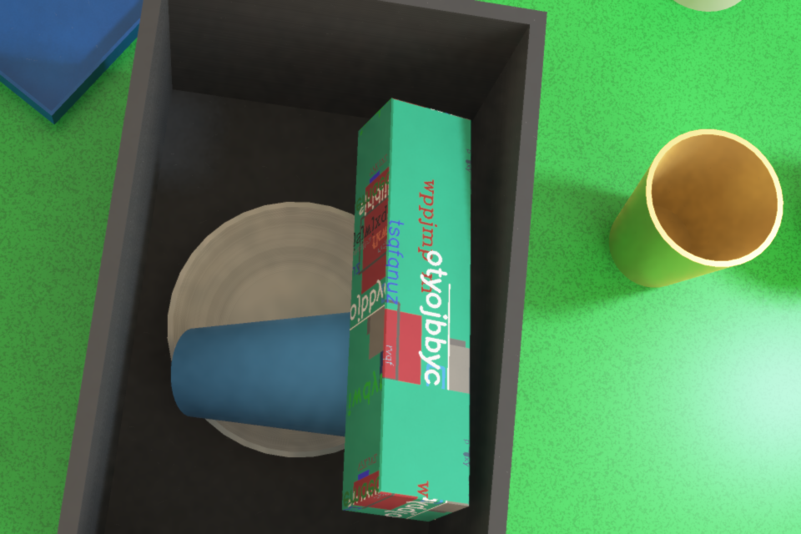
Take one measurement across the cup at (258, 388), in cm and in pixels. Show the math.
Actual size: about 5.4 cm
Endpoints: (257, 425), (261, 322)
Apparent size = sqrt((261 - 257)^2 + (425 - 322)^2) = 103 px
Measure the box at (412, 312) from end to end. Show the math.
Actual size: about 20.5 cm
Endpoints: (404, 517), (422, 107)
Apparent size = sqrt((422 - 404)^2 + (517 - 107)^2) = 410 px
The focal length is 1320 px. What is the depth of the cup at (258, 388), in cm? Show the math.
Depth = focal length * actual size / apparent size = 1320 * 5.4 / 103 = 69.2 cm
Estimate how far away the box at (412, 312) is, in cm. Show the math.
Depth = focal length * actual size / apparent size = 1320 * 20.5 / 410 = 66.0 cm
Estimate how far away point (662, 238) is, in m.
0.725
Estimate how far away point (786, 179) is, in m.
0.860
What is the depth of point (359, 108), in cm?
81.0
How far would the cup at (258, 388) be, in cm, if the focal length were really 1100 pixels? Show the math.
Depth = focal length * actual size / apparent size = 1100 * 5.4 / 103 = 57.7 cm
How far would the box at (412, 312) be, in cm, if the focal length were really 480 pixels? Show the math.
Depth = focal length * actual size / apparent size = 480 * 20.5 / 410 = 24.0 cm
